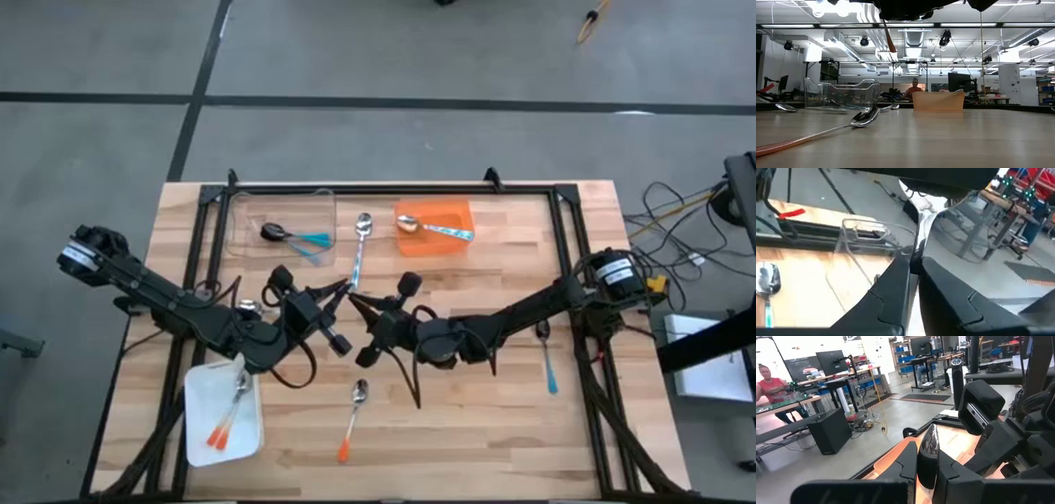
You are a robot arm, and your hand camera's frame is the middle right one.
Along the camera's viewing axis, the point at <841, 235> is 0.57 meters out.
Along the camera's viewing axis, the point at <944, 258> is 3.09 meters out.
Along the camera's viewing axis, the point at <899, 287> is 0.08 meters out.
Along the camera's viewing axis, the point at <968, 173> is 0.10 meters out.
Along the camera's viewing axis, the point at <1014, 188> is 3.68 meters out.
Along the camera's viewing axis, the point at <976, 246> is 3.85 meters out.
